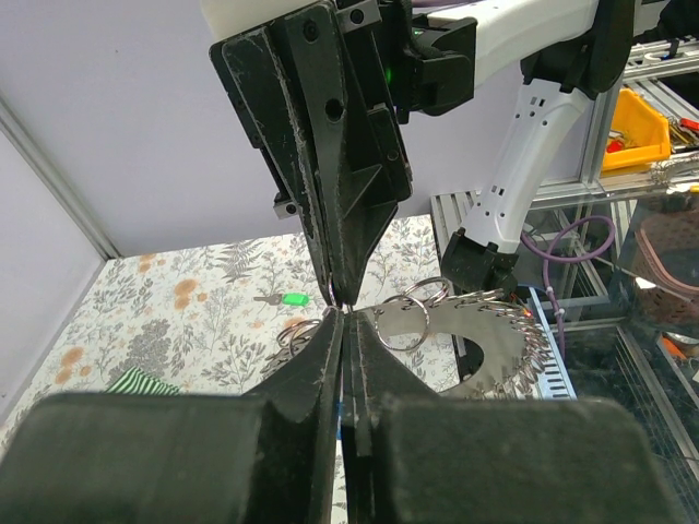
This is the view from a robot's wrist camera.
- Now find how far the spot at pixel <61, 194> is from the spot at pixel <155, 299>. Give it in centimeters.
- The distance is about 30.4 cm.
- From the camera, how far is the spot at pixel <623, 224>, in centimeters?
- Around 90.1 cm.
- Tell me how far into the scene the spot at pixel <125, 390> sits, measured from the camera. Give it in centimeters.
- The spot at pixel <125, 390> sits about 63.5 cm away.
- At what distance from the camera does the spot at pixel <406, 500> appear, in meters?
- About 0.030 m from the camera.
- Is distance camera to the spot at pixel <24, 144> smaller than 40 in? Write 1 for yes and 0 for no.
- 1
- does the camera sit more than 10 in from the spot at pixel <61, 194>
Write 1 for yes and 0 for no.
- 1
